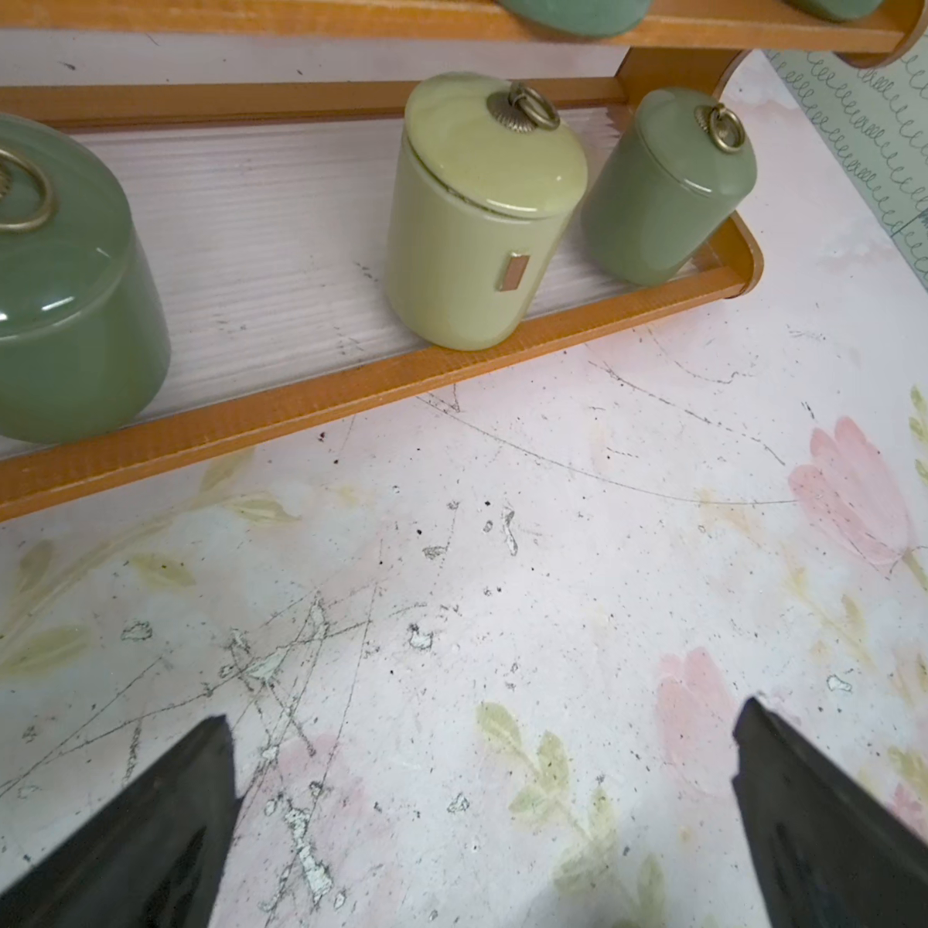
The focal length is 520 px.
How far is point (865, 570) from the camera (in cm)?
34.5
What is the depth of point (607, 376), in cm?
32.9
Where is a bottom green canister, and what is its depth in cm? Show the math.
Position in the image: (677, 175)
Edge pixels: (610, 156), (722, 220)
Apparent size = √((722 − 610)² + (220 − 156)²) = 129 px
Actual size ≈ 7.0 cm
Depth = focal length × actual size / apparent size = 520 × 7.0 / 129 = 28.2 cm
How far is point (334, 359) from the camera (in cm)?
26.7
